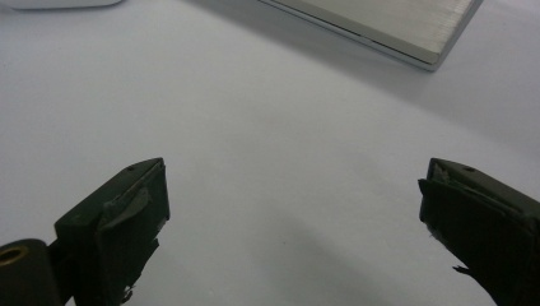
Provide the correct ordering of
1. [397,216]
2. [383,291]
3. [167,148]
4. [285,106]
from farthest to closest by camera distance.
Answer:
1. [285,106]
2. [167,148]
3. [397,216]
4. [383,291]

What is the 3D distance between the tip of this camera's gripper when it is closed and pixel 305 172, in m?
0.053

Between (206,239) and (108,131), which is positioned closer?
(206,239)

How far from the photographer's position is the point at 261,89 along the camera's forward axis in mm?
201

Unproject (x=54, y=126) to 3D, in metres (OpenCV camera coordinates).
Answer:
(-0.139, -0.017, 0.177)

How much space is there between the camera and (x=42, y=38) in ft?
0.741

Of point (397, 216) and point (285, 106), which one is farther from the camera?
point (285, 106)

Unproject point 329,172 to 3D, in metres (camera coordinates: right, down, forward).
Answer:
(0.035, 0.012, 0.164)

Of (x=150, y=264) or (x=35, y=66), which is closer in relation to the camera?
(x=150, y=264)

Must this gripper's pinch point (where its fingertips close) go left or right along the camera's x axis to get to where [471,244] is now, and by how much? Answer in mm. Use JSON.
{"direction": "right", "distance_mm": 44}

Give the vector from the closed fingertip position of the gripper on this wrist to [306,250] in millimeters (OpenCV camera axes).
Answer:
(10, 43, 27)

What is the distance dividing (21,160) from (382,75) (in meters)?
0.248

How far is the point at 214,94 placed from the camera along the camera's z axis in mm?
197

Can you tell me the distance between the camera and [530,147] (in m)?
0.178

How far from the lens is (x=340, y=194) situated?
0.513 ft

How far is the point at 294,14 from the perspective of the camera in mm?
253

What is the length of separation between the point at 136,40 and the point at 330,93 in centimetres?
16.5

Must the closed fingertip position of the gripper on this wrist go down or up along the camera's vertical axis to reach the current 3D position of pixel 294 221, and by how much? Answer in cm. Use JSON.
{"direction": "down", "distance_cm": 3.0}

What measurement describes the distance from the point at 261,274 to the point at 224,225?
0.031 metres

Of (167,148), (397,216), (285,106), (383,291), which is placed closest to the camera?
(383,291)

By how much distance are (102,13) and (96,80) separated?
92mm

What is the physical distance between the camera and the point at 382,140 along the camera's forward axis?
7.02 inches

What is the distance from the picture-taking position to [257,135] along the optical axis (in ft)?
0.584

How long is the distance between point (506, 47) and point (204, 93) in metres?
0.256

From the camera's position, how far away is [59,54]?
216mm

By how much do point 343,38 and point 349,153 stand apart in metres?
0.119

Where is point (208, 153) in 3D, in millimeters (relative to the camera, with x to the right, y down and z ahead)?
(-37, 1, 170)
